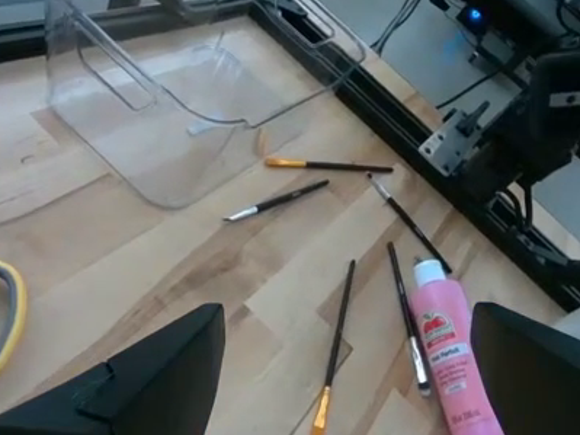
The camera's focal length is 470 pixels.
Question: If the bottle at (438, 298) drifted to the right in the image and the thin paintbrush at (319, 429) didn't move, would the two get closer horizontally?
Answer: no

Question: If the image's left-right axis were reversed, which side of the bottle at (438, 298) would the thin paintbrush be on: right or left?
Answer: right

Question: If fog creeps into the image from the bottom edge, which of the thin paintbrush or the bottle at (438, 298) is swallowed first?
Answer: the thin paintbrush

